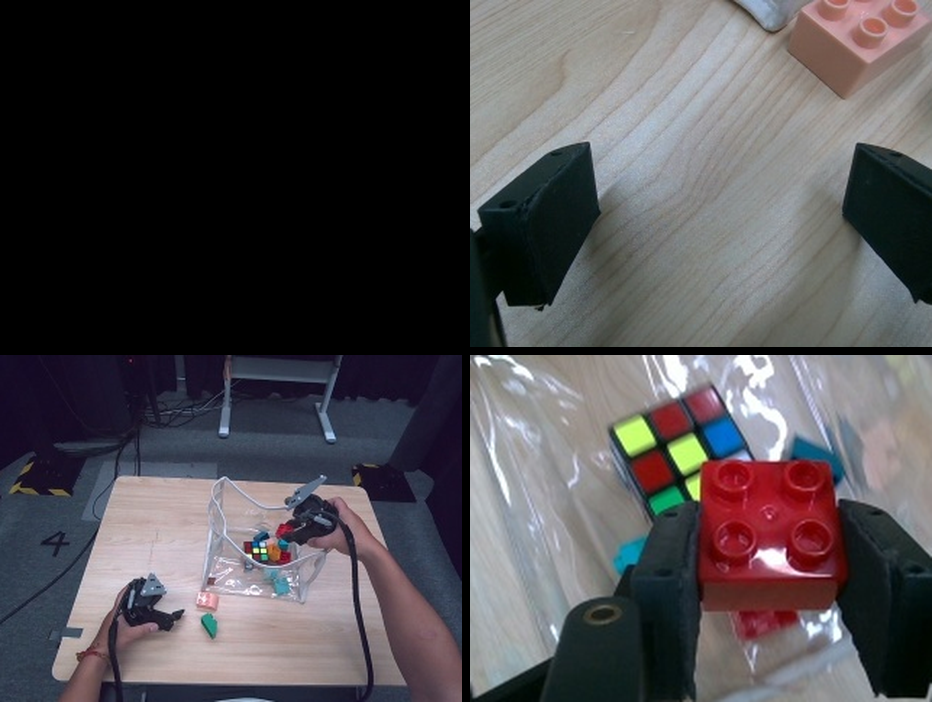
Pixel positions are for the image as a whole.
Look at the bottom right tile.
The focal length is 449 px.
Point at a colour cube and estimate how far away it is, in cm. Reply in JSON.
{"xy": [678, 448], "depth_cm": 20.6}
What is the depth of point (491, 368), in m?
0.257
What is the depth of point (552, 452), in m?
0.253
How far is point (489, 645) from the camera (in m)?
0.226
